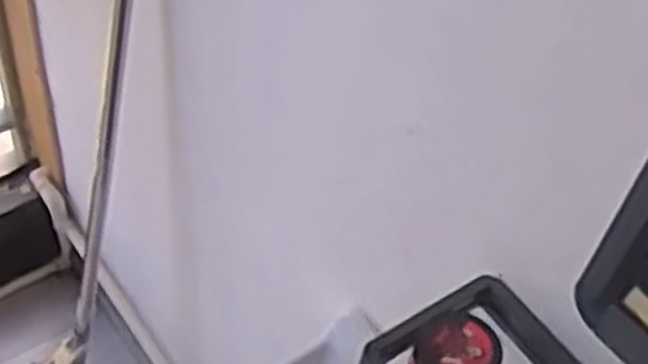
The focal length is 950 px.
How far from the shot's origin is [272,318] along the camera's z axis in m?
1.651

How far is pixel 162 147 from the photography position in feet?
4.992

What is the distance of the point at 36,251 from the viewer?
70.62 inches

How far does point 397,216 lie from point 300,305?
9.70 inches

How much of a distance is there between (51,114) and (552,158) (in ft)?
2.806

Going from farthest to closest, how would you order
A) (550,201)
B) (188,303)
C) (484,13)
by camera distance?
(188,303) > (550,201) > (484,13)

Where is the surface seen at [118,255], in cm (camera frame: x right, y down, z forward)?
(-34.6, 12.4, 157.8)

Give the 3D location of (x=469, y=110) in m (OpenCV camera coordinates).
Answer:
(0.208, -0.102, 1.410)

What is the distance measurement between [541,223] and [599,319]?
36.45 inches

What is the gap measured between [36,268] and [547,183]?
3.242ft

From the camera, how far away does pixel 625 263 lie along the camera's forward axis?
57.4 centimetres

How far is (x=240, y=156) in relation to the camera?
155.3 centimetres

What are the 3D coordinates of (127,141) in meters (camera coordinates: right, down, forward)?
(-0.307, -0.063, 1.473)

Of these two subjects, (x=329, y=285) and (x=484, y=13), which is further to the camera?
(x=329, y=285)

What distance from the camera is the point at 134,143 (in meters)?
1.482

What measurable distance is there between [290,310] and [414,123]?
1.363 ft

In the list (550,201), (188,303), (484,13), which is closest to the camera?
(484,13)

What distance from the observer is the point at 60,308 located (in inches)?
75.38

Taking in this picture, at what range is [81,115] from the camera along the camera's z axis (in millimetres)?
1665

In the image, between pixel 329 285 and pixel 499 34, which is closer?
pixel 499 34

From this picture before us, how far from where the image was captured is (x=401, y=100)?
142.0 centimetres

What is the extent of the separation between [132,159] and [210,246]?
0.204m
